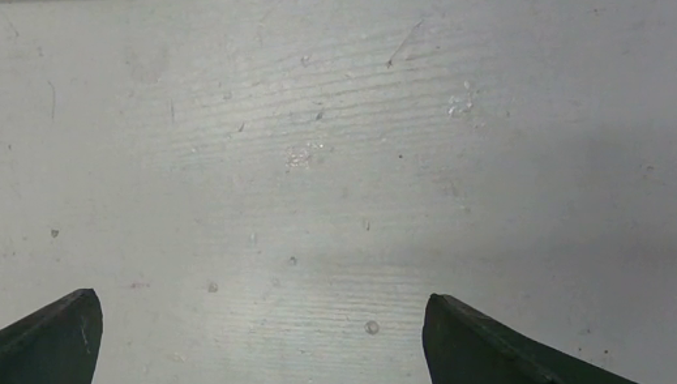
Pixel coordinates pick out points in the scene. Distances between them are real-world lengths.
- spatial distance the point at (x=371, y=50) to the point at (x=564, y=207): 99mm.
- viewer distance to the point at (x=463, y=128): 238mm.
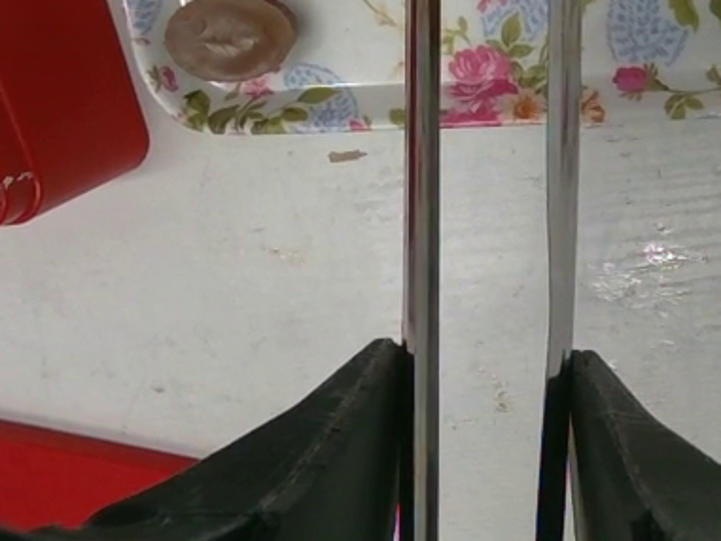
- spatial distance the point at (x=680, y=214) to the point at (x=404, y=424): 144mm.
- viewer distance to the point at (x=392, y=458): 127mm.
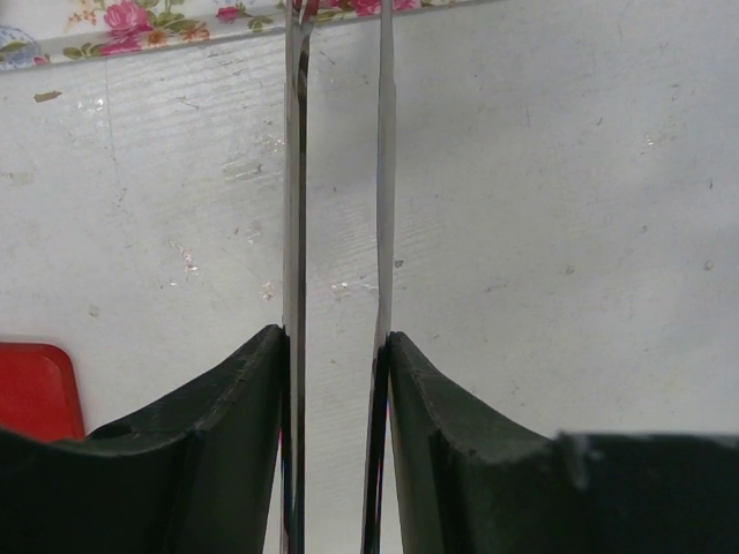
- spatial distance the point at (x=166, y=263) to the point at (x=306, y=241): 74mm.
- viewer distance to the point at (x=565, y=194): 259mm.
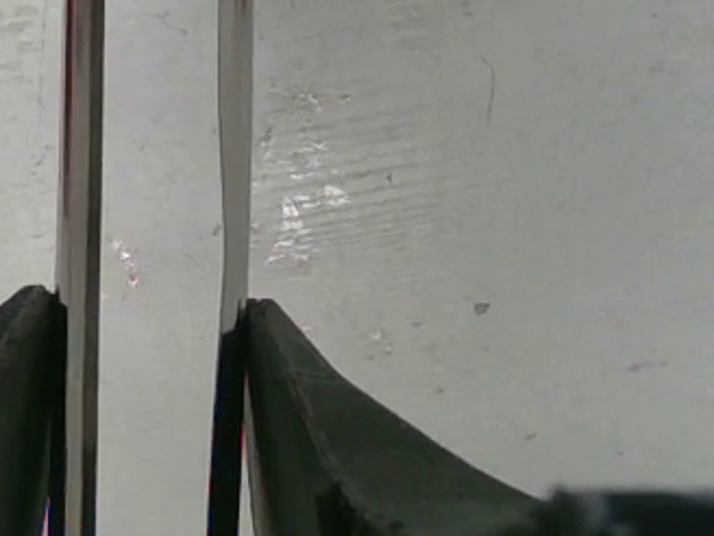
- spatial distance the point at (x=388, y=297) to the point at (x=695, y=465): 117mm.
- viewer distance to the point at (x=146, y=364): 308mm.
